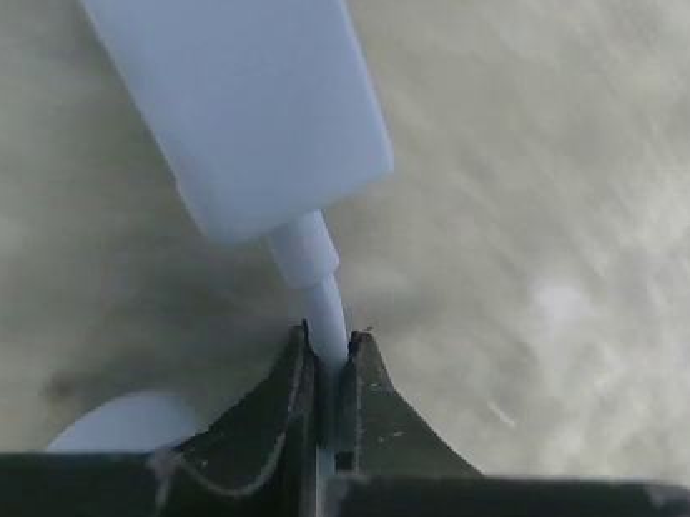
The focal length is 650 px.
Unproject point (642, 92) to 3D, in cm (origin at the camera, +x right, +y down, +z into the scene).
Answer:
(8.0, -4.5, 17.3)

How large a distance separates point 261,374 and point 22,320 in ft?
0.172

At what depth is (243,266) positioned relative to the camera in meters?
0.138

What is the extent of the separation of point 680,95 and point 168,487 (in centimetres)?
18.7

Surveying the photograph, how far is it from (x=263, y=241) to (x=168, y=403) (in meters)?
0.040

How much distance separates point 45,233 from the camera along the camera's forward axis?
11.7 centimetres

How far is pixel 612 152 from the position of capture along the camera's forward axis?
177 mm

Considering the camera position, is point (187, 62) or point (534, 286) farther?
point (534, 286)

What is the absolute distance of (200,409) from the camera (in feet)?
0.481

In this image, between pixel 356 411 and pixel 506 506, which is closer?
pixel 506 506

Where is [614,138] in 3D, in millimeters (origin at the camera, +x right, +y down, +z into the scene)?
(73, -33, 175)

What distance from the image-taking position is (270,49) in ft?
0.303

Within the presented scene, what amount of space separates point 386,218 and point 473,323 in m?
0.045

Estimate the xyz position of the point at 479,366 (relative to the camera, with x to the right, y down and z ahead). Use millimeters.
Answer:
(39, 31, 185)

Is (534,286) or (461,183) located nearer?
(461,183)

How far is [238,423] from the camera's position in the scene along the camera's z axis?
0.090 meters

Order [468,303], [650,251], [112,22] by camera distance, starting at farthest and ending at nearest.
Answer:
[650,251], [468,303], [112,22]

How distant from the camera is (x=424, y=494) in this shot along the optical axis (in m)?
0.033

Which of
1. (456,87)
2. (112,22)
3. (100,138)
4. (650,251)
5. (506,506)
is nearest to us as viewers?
(506,506)

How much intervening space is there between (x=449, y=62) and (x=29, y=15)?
0.270 feet

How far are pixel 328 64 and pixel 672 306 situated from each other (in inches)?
6.91

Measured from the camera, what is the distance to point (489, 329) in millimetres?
181

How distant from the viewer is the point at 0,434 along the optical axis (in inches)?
5.02
